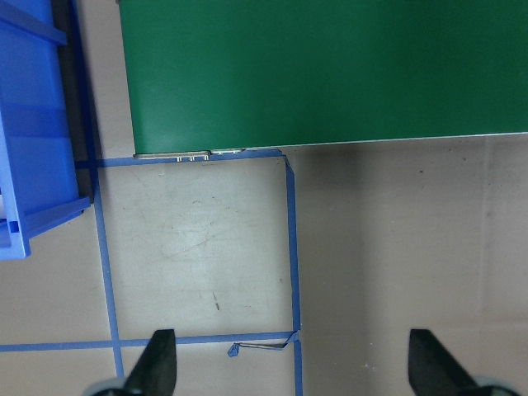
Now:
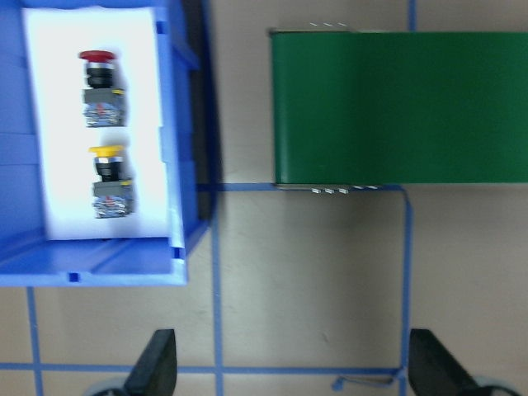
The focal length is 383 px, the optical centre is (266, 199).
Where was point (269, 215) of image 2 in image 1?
[151, 188]
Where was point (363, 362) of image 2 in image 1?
[257, 328]
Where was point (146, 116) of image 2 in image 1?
hidden
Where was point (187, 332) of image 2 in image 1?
[81, 308]
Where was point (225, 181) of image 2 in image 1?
[105, 156]
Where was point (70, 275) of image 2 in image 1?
out of view
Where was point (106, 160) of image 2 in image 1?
out of view
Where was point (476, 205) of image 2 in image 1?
[355, 168]
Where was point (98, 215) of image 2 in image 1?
out of view
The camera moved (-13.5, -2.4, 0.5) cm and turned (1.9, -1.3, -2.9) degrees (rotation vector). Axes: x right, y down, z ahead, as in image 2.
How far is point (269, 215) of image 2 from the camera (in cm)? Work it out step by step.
Match in image 1: (151, 188)
Lens distortion: small
With the camera's turn undone = (151, 188) rotated by (-1.9, 1.3, 2.9) degrees = (161, 195)
Shift in x = 161 - 269 = -108 px
Pixels from centre = 161 - 266 = -105 px
Depth = (focal length · move right - pixels from centre · move ahead) / shift = (383 · (-13.5) - (-105) · 0.5) / (-108) = (-5170.5 - (-52.5)) / (-108) = -5118 / (-108) = 47.4 cm
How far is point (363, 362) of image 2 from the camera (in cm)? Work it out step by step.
Match in image 1: (257, 328)
Lens distortion: small
With the camera's turn undone = (257, 328) rotated by (-1.9, 1.3, 2.9) degrees = (259, 342)
Shift in x = 259 - 363 = -104 px
Pixels from centre = 259 - 266 = -7 px
Depth = (focal length · move right - pixels from centre · move ahead) / shift = (383 · (-13.5) - (-7) · 0.5) / (-104) = (-5170.5 - (-3.5)) / (-104) = -5167 / (-104) = 49.7 cm
